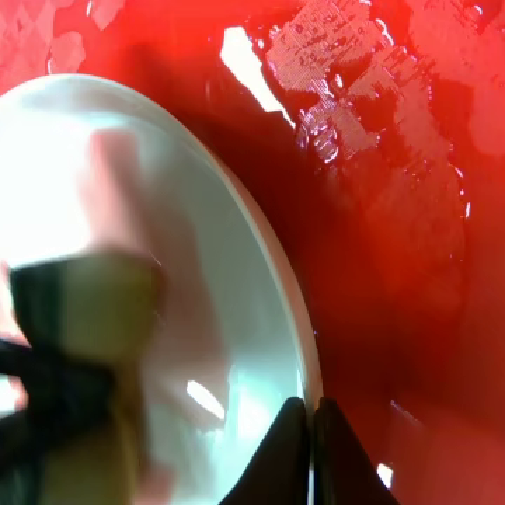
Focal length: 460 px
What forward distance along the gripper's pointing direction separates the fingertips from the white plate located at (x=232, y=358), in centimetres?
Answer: Approx. 2.9 cm.
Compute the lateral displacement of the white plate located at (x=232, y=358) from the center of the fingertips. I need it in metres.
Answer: Close to 0.021 m to the left.
